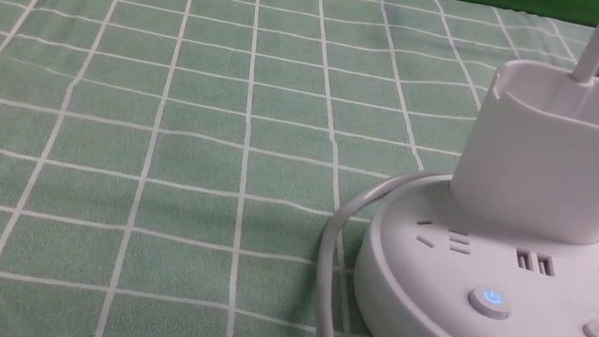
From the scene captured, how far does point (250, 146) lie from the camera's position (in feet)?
1.35

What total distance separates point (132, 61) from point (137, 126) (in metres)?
0.08

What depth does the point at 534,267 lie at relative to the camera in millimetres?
318

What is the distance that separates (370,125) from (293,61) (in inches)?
3.25

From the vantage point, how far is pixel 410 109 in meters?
0.49

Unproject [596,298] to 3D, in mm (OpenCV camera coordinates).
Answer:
(119, 53, 310)

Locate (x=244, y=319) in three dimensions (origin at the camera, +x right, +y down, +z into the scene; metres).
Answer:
(-0.022, 0.061, 0.302)

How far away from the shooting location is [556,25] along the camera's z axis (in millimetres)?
665

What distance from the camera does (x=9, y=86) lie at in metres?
0.41

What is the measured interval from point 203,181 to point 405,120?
15.6cm

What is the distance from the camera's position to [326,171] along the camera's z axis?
407 millimetres

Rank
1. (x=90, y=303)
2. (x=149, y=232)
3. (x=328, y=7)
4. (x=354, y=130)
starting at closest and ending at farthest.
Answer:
(x=90, y=303)
(x=149, y=232)
(x=354, y=130)
(x=328, y=7)

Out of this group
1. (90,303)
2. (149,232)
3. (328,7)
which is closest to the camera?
(90,303)

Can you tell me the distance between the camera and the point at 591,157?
0.32 metres

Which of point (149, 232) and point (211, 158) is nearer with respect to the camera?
point (149, 232)

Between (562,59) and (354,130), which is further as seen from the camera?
(562,59)

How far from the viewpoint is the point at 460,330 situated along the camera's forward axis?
27.9 cm

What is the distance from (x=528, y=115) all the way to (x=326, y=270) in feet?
0.34

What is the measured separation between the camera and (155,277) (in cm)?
31.2

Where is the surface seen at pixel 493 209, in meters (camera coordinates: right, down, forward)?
(0.085, 0.018, 0.337)

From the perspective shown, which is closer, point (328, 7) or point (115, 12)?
point (115, 12)

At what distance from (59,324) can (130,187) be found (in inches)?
3.77

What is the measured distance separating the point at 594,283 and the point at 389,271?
0.09 meters
